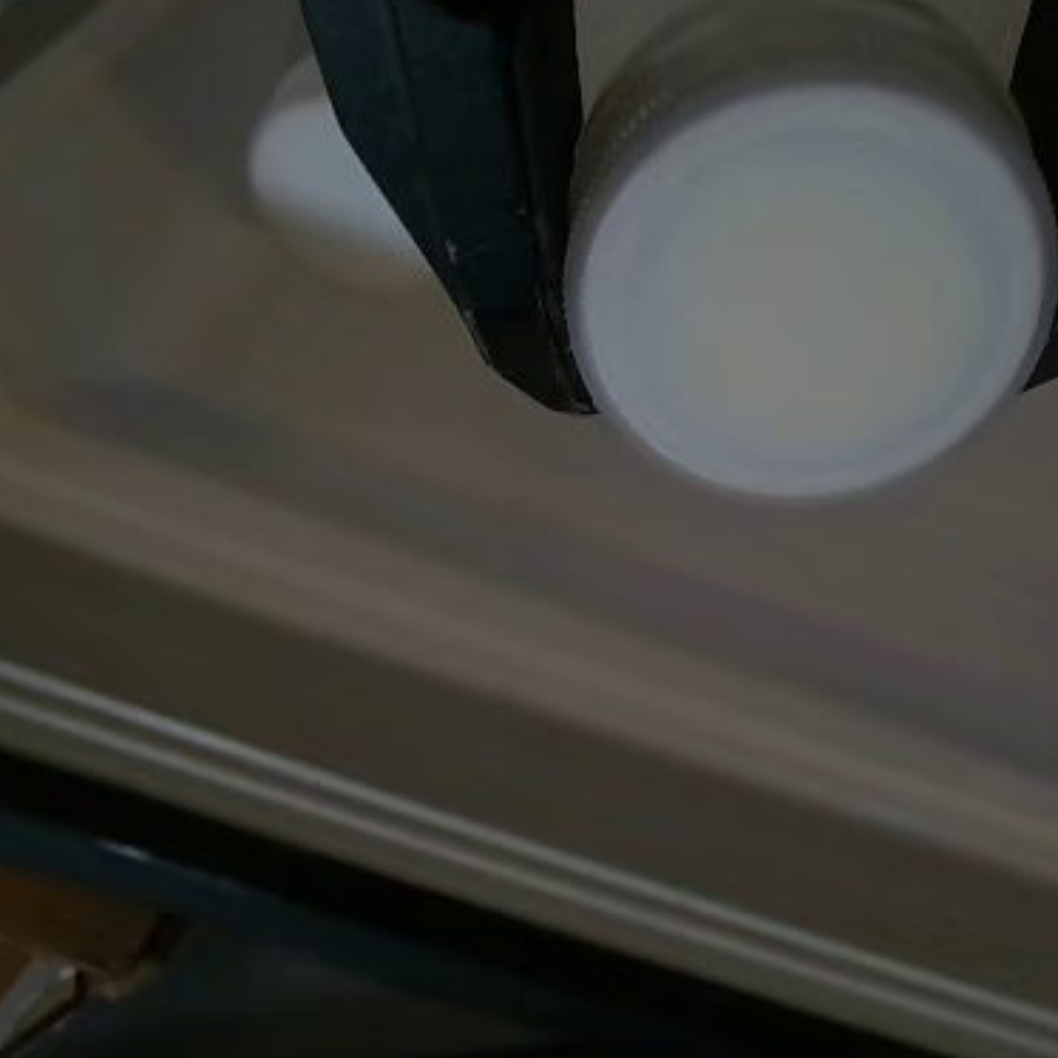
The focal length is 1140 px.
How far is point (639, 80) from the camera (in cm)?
8.0
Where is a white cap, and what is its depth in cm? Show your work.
Pixel: (804, 279)
Edge pixels: (571, 239), (1053, 239)
Span in the image = 1053 − 571 = 482 px
Real span ≈ 3.3 cm
Depth = focal length × real span ÷ span in the image = 1140 × 3.3 ÷ 482 = 7.8 cm
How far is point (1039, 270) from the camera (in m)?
0.078
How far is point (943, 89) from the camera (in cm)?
7.3
